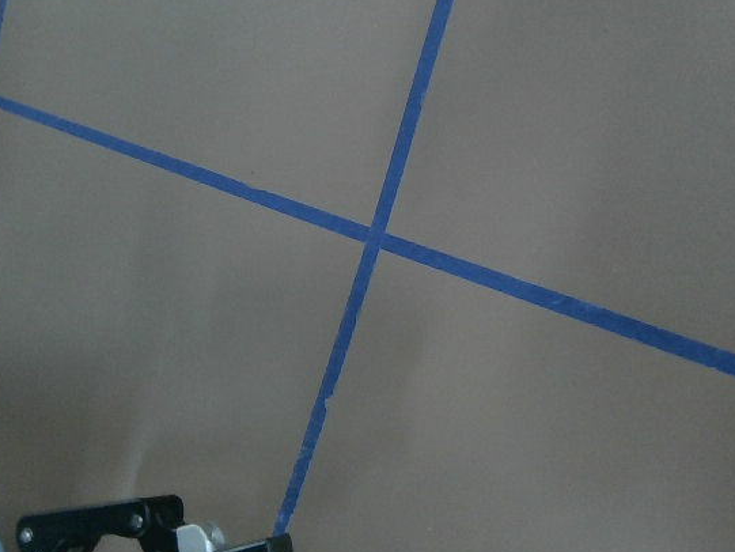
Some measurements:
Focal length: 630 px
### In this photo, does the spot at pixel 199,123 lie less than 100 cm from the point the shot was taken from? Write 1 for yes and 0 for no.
1

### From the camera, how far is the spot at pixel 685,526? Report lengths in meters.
From where the picture was taken, the spot at pixel 685,526 is about 0.293 m away.

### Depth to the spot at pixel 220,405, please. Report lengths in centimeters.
The camera sees the spot at pixel 220,405 at a depth of 40.1 cm.

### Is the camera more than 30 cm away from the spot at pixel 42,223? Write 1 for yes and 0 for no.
1

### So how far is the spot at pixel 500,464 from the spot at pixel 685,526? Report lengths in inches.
Measured in 3D, the distance from the spot at pixel 500,464 to the spot at pixel 685,526 is 3.5 in.

